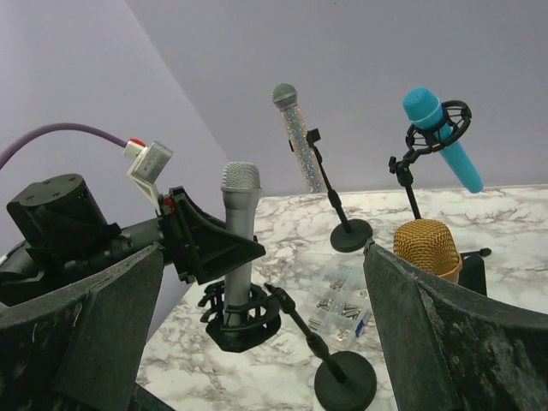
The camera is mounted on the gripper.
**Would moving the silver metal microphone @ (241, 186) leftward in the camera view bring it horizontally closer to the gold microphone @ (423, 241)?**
No

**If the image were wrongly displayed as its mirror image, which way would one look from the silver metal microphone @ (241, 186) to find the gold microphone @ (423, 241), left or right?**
Left

